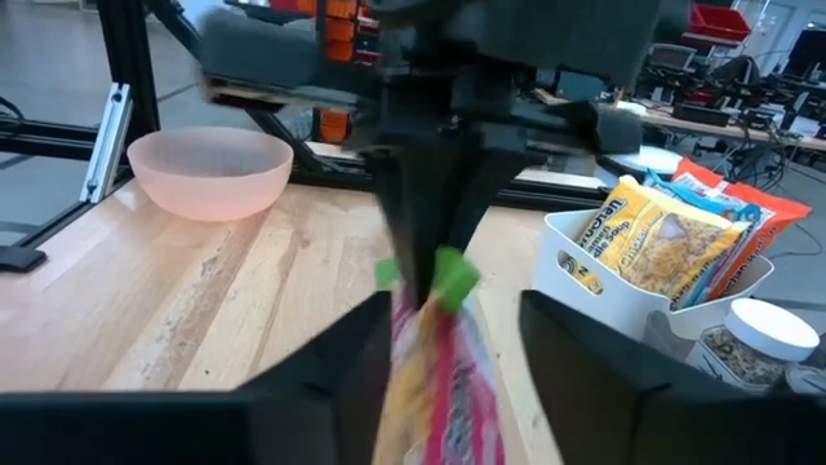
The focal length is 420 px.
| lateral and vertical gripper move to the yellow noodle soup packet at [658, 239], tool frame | 213 mm to the right and 83 mm down. |
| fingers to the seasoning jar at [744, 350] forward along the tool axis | 116 mm. |
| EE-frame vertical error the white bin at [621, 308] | 119 mm down. |
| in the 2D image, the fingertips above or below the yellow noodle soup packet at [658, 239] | Below. |
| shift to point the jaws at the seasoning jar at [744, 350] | 190 mm to the right and 100 mm down. |
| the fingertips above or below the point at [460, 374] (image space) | Above. |
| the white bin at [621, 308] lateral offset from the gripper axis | 156 mm to the right. |
